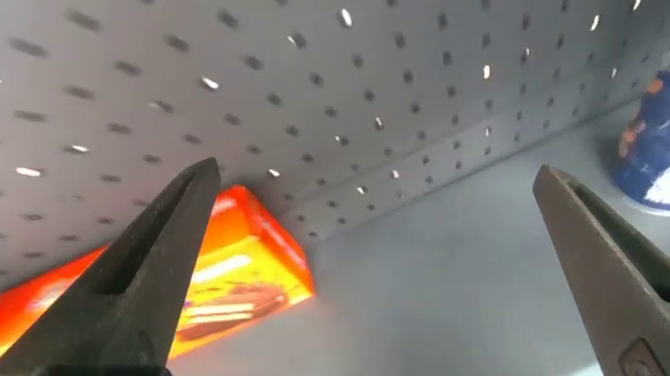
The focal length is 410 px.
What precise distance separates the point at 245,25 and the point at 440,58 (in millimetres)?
111

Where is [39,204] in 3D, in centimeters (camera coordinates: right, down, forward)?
(-15.7, 0.9, 21.7)

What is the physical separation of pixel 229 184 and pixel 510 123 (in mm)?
201

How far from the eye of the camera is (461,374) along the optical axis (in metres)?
0.24

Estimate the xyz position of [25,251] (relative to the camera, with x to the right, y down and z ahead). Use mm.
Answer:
(-180, 37, 237)

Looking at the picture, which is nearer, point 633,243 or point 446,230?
point 633,243

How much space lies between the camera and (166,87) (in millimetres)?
193

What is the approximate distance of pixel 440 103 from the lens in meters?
0.26

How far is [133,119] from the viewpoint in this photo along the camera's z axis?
0.656 feet

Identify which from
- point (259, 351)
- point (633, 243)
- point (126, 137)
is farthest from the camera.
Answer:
point (259, 351)

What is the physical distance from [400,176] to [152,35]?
0.598 feet

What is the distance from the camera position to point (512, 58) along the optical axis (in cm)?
24.7

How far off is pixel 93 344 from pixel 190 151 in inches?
6.54

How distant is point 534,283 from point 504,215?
54mm

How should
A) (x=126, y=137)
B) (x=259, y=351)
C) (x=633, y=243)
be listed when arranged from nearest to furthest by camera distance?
(x=633, y=243) → (x=126, y=137) → (x=259, y=351)

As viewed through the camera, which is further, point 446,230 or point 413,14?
point 446,230

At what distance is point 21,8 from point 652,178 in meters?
0.33

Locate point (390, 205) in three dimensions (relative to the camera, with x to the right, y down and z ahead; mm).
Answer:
(44, 14, 315)

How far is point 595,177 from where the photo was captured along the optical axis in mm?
287

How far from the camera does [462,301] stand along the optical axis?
0.862 ft

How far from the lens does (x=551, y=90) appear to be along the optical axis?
0.28 metres

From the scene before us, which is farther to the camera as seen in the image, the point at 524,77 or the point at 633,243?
the point at 524,77

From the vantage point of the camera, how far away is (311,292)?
0.959 ft
